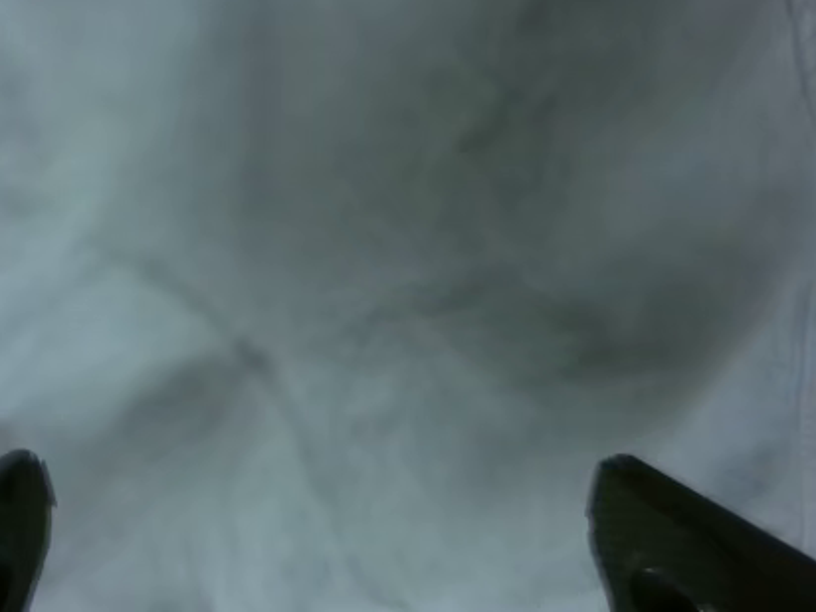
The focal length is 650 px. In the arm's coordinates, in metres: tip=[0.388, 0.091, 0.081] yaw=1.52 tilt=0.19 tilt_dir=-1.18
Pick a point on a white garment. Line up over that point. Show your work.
White garment: at (321, 208)
Where the gripper would land: (376, 226)
Offset right in the picture: about -0.014 m
Offset up in the picture: about 0.003 m
Picture right, in the arm's axes = (cos(yaw), sin(yaw)) = (cos(1.52), sin(1.52)) = (0.051, 0.999)
Picture up, in the arm's axes = (-sin(yaw), cos(yaw)) = (-0.999, 0.051)
Move = offset right * picture right + offset up * picture up = -0.014 * (0.051, 0.999) + 0.003 * (-0.999, 0.051) = (-0.004, -0.014) m
Target = tip + move = (0.388, 0.091) + (-0.004, -0.014) = (0.384, 0.077) m
Distance to move = sqrt((-0.004)^2 + (-0.014)^2) = 0.015 m
Lined up before moving (within 0.02 m)? 0.015 < 0.02, so yes
